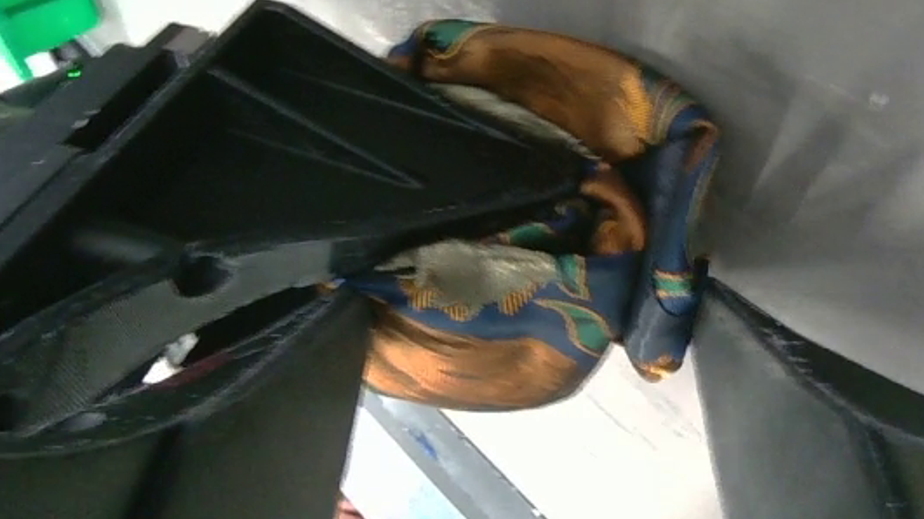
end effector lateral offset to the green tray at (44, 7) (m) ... 0.302 left
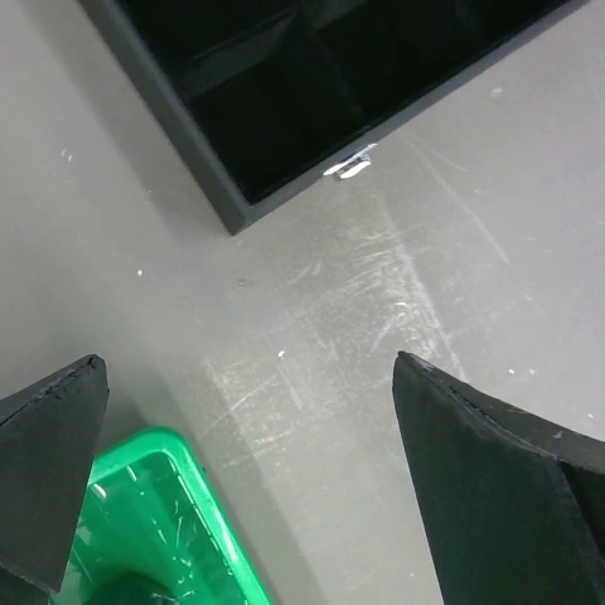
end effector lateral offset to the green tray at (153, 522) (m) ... 0.062 left
